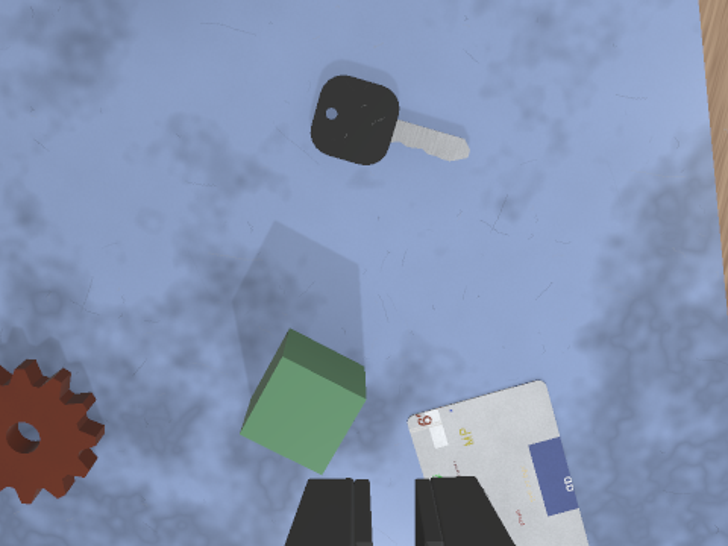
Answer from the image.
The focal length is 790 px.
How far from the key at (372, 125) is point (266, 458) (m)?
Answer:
0.133 m.
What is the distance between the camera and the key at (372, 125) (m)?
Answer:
0.272 m.
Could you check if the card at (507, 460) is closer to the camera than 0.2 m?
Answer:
No.
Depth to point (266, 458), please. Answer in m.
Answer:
0.305 m.
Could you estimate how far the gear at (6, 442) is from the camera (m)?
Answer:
0.290 m.
